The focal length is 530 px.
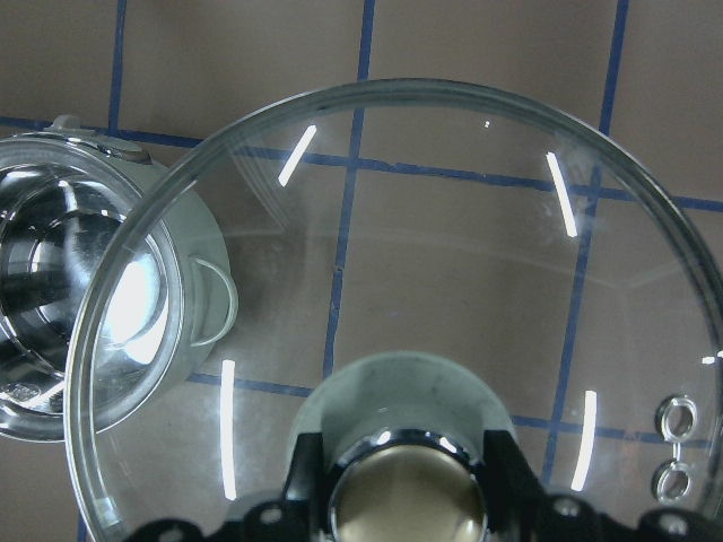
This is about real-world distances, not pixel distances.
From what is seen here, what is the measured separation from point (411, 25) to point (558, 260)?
267mm

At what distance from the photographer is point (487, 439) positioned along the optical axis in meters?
0.151

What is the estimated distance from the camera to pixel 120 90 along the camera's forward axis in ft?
1.700

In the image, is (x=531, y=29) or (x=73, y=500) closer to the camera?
(x=531, y=29)

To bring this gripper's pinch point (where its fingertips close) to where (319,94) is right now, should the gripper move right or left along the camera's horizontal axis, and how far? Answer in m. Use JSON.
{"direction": "left", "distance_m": 0.028}

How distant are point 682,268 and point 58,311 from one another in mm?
519

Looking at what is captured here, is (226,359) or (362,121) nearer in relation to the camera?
(362,121)

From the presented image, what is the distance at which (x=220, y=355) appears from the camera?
54.3 centimetres

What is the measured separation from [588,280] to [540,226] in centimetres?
7.2

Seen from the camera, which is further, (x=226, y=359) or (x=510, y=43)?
(x=226, y=359)

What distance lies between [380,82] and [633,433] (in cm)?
49.3

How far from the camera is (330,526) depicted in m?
0.142

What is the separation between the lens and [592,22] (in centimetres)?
49.1

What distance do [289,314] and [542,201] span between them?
0.274m

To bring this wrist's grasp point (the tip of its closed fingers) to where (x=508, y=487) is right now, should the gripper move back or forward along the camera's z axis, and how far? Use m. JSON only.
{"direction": "back", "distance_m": 0.034}

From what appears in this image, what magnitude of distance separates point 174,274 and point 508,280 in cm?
31.2

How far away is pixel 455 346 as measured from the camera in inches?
20.89

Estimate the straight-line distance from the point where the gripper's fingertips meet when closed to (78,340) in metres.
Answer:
0.125

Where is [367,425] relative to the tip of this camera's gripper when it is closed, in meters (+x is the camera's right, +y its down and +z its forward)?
(-0.011, -0.013, -0.007)

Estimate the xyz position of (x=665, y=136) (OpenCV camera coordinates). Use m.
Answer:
(0.288, -0.129, 0.499)

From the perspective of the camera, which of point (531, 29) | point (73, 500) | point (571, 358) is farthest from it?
point (73, 500)

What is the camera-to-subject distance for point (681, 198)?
1.659 feet

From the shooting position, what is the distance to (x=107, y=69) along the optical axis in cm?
51.6

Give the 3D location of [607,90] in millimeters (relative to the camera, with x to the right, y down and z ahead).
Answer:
(231, -171, 497)

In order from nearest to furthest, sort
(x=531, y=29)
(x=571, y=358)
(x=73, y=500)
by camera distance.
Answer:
(x=531, y=29) < (x=571, y=358) < (x=73, y=500)

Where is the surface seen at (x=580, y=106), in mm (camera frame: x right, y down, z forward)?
(206, -157, 500)

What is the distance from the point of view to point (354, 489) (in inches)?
5.51
